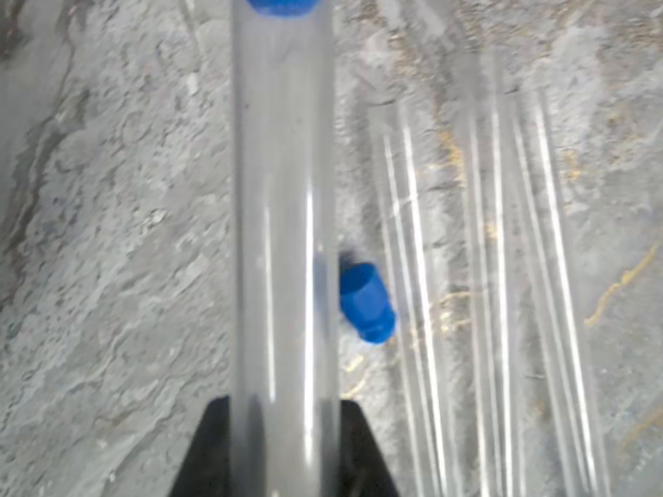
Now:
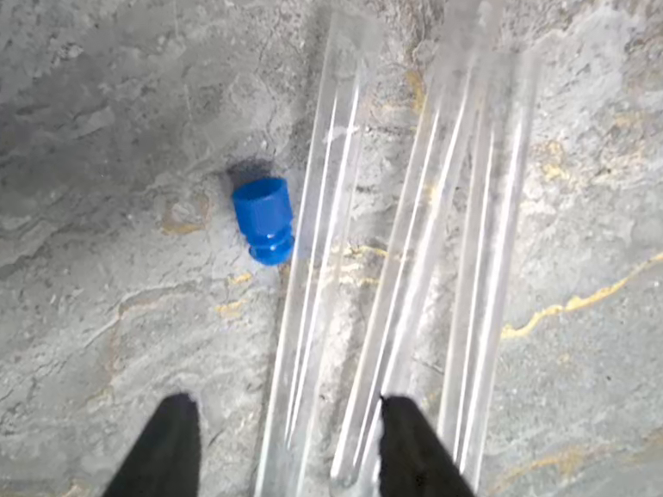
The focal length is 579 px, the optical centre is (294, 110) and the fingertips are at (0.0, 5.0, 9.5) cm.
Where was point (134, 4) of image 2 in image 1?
[199, 156]
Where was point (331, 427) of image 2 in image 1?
[469, 465]
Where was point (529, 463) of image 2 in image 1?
[635, 429]
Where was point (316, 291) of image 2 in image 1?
[425, 349]
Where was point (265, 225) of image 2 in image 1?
[370, 310]
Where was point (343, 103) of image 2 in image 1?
[398, 178]
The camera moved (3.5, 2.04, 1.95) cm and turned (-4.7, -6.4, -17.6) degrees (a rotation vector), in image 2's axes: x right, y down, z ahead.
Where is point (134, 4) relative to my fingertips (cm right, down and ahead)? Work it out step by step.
Same point in image 1: (199, 156)
Lens distortion: small
With the camera's turn undone = (199, 156) rotated by (4.7, 6.4, 17.6) degrees = (262, 88)
Parallax in x = 262 − 134 = 128 px
Pixels from centre = 262 − 294 = -32 px
Depth = (focal length × move right − pixels from centre × move ahead) ÷ parallax = (579 × 3.5 − (-32) × 1.95) ÷ 128 = (2026.5 − (-62.4)) ÷ 128 = 2088.9 ÷ 128 = 16.3 cm
Right of the camera ≈ -4.5 cm
Down from the camera ≈ -2.8 cm
From the fingertips = (right, down, depth) − fingertips = (-4.5, -2.8, 16.3) − (0.0, 5.0, 9.5) = (-4.5, -7.8, 6.8) cm
If I closed now, would that point be between the fingertips? no
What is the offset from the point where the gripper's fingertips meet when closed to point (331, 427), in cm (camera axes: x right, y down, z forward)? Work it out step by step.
Same point in image 1: (469, 465)
Lens distortion: small, but non-square pixels can throw off triangulation
Depth ≈ 18.0 cm
Right of the camera ≈ 1.2 cm
Down from the camera ≈ 9.3 cm
From the fingertips = (right, down, depth) − fingertips = (1.2, 9.3, 18.0) − (0.0, 5.0, 9.5) = (1.2, 4.3, 8.5) cm
If I closed now, would that point be between the fingertips? no
